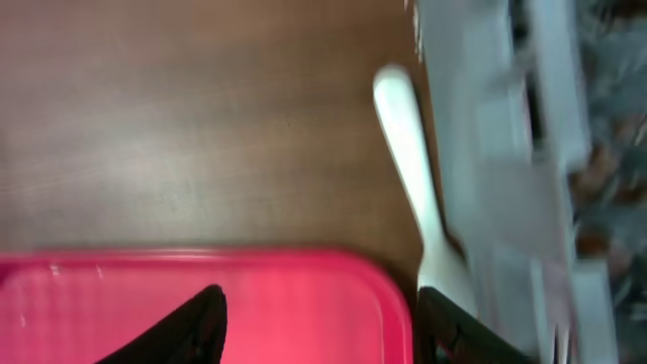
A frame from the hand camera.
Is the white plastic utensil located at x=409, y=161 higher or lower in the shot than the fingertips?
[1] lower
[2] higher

[2] higher

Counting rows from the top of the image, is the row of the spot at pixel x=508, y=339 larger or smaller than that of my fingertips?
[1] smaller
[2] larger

[2] larger

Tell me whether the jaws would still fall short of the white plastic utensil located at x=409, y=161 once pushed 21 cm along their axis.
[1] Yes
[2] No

[2] No

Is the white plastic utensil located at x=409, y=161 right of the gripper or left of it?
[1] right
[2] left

[1] right

